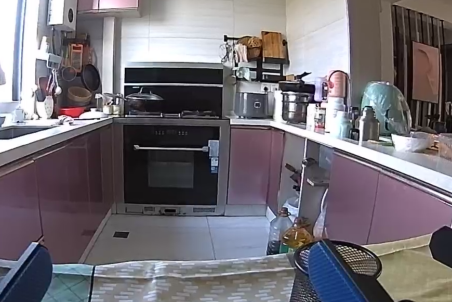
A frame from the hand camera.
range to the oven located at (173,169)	2.51 m.
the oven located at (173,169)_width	0.87 m.
